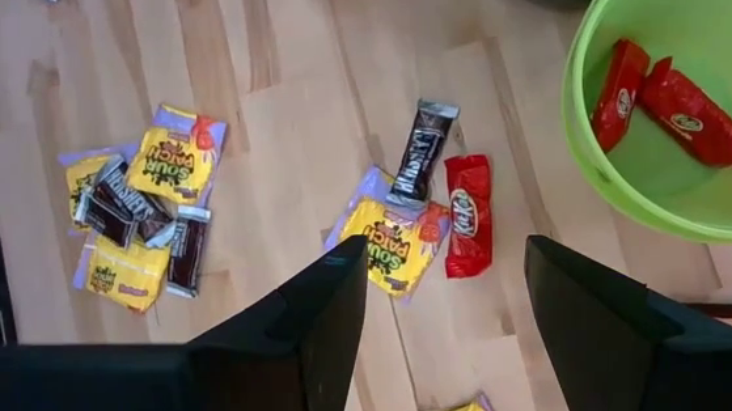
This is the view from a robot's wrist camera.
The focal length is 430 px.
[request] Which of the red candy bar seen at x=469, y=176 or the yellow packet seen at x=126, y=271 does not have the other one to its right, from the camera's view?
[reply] the red candy bar
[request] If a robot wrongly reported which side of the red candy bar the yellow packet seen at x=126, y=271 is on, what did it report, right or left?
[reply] right
